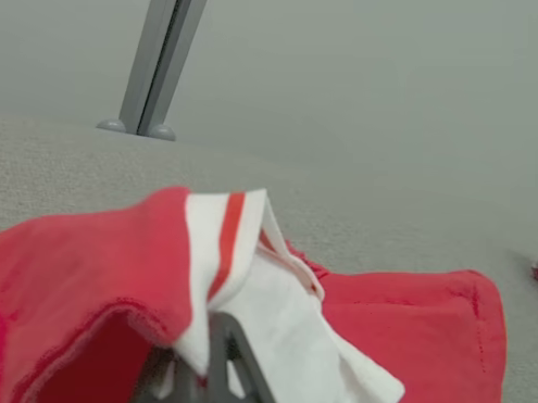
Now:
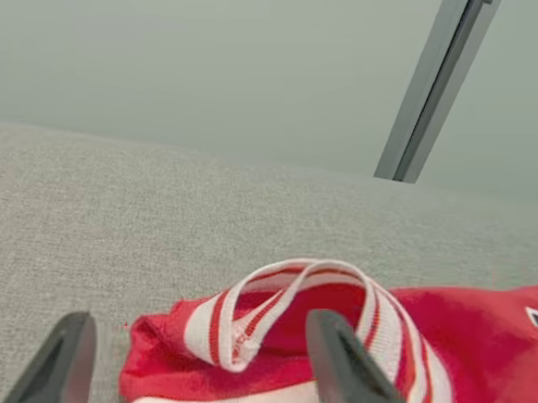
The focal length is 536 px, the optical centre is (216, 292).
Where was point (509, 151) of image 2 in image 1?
[249, 93]
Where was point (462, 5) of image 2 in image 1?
out of view
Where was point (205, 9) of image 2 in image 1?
out of view
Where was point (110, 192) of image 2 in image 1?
out of view
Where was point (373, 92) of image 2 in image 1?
[106, 24]
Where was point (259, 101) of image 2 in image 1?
out of view
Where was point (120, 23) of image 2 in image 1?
out of view
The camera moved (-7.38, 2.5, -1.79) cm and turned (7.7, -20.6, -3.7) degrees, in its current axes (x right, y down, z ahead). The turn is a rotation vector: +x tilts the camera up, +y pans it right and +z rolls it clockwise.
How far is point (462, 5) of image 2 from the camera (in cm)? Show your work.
Same point in image 1: out of view, so can't triangulate
Depth ~ 59.1 cm
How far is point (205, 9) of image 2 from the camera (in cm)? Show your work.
Same point in image 1: out of view, so can't triangulate
Depth ~ 57.9 cm
